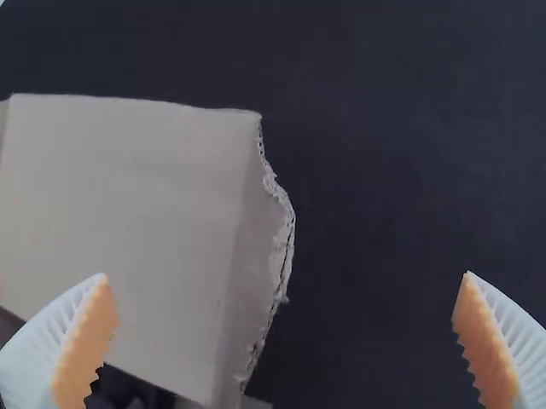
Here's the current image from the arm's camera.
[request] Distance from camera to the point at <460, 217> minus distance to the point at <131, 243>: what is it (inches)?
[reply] ~3.5 in
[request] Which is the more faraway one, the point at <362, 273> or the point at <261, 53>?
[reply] the point at <261, 53>
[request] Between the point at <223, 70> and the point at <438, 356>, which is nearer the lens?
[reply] the point at <438, 356>
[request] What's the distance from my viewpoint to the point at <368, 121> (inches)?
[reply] ~12.9 in
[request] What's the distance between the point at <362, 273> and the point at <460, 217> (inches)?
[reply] ~2.9 in
